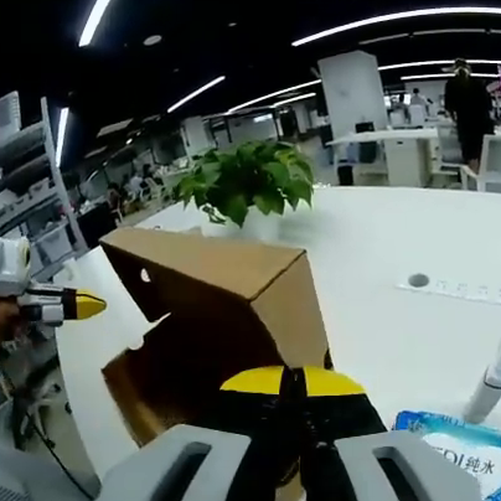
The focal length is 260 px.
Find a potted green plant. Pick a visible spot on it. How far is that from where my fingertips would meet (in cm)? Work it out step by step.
Where the fingertips would meet: at (313, 349), depth ≈ 12.8 cm
Potted green plant: at (244, 187), depth ≈ 62.3 cm
Forward = object depth - fingertip depth = 62.3 - 12.8 = 49.5 cm
Right of the fingertips ≈ -12.4 cm
Down from the fingertips ≈ -18.7 cm
Total distance = √(forward² + right² + down²) = √(49.5² + (-12.4)² + (-18.7)²) = 54.3 cm
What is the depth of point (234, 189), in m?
0.617
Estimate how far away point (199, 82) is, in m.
4.365
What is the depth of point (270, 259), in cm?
10.7
